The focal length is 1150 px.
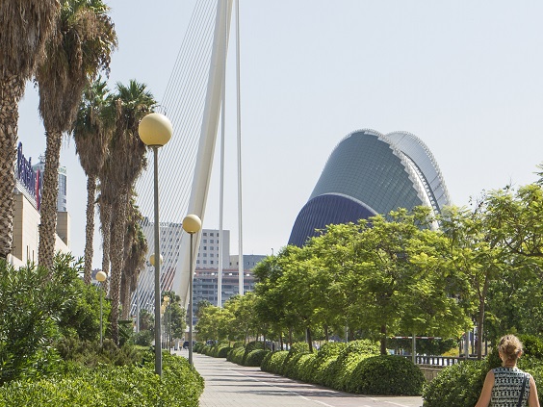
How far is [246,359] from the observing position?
251 ft

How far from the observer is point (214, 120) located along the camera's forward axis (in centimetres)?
3722

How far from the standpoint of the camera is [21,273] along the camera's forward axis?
1607 centimetres

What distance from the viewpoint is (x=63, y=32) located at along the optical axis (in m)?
30.3

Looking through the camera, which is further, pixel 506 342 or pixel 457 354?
pixel 457 354

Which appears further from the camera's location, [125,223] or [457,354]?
[457,354]

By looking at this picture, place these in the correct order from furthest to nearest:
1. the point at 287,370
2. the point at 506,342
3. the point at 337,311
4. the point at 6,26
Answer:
the point at 287,370 → the point at 337,311 → the point at 6,26 → the point at 506,342

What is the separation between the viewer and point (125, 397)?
45.4ft

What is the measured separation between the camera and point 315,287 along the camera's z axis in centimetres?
4443

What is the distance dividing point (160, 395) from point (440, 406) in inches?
397

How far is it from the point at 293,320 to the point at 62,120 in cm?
2827

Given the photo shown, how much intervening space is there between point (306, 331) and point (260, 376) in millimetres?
6362

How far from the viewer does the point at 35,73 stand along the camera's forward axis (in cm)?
2129

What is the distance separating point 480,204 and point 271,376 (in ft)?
90.3

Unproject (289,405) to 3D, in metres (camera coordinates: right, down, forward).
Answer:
(0.44, 4.97, 28.09)

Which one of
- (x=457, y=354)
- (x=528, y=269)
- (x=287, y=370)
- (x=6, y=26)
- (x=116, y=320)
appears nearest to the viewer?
(x=6, y=26)

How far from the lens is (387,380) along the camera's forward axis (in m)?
35.0

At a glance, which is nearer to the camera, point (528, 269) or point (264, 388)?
point (528, 269)

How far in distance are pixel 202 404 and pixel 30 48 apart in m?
11.1

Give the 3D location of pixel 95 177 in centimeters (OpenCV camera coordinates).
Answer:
(-625, -91, 4139)

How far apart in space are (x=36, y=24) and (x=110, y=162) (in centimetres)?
2204

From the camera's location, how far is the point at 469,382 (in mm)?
22782

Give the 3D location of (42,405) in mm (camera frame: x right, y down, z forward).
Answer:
(-2079, 1842, 10477)
